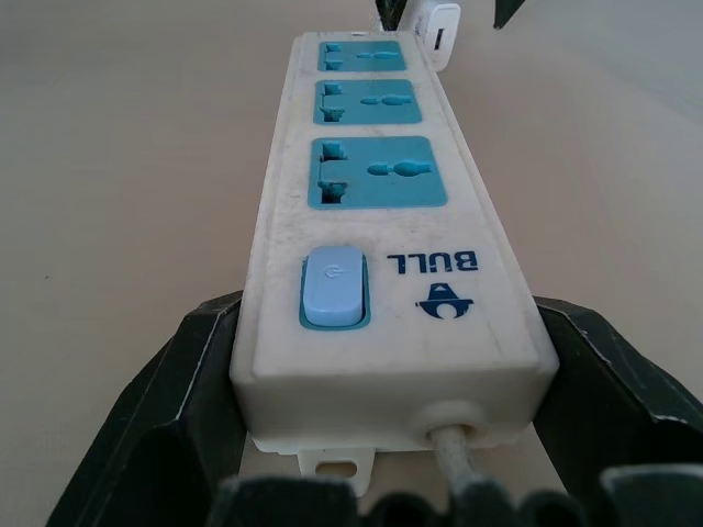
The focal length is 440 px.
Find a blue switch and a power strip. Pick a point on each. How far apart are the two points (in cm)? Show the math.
Blue switch: pixel (333, 286), depth ~ 7.5 cm
Power strip: pixel (391, 326), depth ~ 7.3 cm
Difference in the image plane ~ 1.2 cm
Depth difference = 7.5 - 7.3 = 0.2 cm
Distance = sqrt(difference in the image plane**2 + depth difference**2) = sqrt(1.2**2 + 0.2**2) = 1.2 cm
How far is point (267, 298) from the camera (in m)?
0.08
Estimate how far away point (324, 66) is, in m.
0.16
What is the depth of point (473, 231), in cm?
8.9
